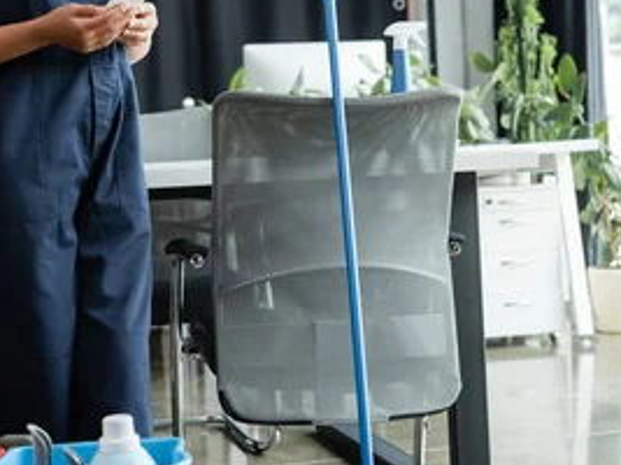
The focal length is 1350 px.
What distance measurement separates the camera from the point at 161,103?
630 cm

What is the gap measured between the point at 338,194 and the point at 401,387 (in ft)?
1.15

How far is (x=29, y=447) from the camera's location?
67.1 inches

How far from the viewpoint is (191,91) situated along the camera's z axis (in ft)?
21.0

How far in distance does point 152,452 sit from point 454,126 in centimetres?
85

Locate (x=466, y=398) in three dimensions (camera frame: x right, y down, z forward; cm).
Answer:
(29, 31, 253)

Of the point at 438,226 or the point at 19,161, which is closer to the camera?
the point at 19,161

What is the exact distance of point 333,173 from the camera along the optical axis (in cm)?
220

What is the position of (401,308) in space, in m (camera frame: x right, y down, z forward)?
(0.15, 0.13, 2.27)

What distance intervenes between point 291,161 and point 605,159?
3.23m

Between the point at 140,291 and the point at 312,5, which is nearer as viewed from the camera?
the point at 140,291

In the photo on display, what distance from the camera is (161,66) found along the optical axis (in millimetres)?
6313

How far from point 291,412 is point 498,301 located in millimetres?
2594

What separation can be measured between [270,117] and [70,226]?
0.42m

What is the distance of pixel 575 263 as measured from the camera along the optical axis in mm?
4866

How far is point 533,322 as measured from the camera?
4.77 m

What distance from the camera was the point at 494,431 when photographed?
3.45 m

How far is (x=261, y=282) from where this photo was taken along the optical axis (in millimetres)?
2225

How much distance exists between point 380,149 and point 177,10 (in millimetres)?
4287

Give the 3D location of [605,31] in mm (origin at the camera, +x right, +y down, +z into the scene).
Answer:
(1322, -901, 6025)

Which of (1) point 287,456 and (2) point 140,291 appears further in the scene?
(1) point 287,456

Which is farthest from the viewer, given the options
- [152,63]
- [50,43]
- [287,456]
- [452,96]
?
[152,63]

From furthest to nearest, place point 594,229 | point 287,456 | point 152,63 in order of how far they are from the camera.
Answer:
point 152,63 → point 594,229 → point 287,456
